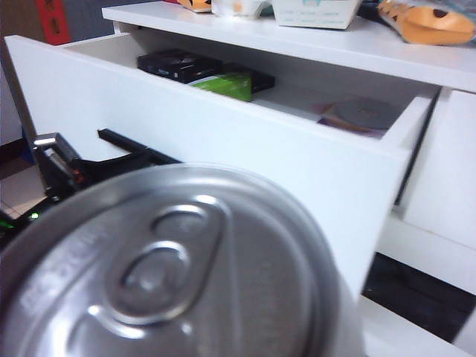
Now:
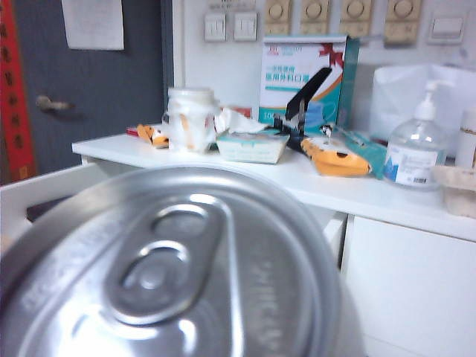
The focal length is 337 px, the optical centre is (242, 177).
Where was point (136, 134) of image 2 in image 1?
[174, 1]
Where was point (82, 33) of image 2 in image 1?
out of view
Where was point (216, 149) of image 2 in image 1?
[269, 14]
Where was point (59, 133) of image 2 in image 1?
[93, 11]
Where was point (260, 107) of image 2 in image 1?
out of view
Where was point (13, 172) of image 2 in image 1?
hidden
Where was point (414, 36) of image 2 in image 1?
out of view
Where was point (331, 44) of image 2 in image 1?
out of view
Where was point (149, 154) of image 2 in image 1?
[189, 18]
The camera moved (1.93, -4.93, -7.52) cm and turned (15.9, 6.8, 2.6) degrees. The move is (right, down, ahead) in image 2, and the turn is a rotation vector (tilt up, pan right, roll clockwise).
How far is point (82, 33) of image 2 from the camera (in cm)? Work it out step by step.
Match in image 1: out of view, so can't triangulate
Estimated depth ~ 127.1 cm
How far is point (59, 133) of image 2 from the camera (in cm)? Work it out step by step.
Match in image 1: (93, 11)
Lens distortion: small
Corrected for the turn = (93, 11) rotated by (-15.9, -6.8, -2.6) degrees = (53, 117)
Shift in y = 117 - 133 = -16 px
Pixels from centre = 117 - 177 = -60 px
Depth = (focal length * move down - pixels from centre * move ahead) / shift = (337 * (-4.93) - (-60) * (-7.52)) / (-16) = (-1661.41 - 451.2) / (-16) = -2112.61 / (-16) = 132.0 cm
